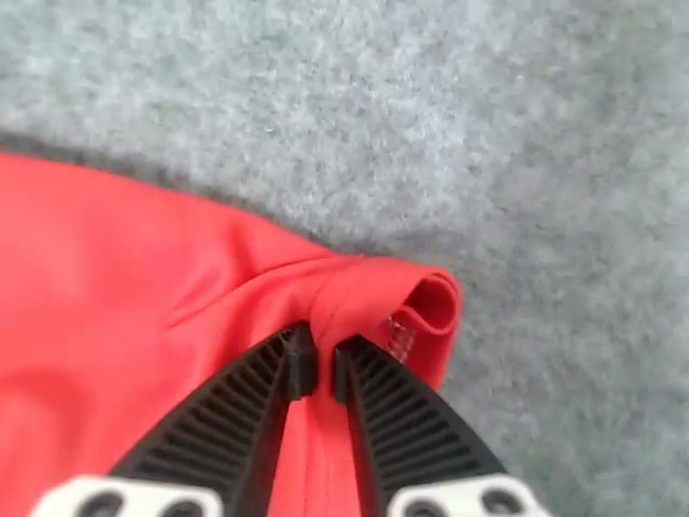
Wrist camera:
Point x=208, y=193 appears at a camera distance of 127 mm.
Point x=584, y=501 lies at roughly 153 mm from the camera.
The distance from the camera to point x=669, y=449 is 154 mm.
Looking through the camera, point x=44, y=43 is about 118 mm away.
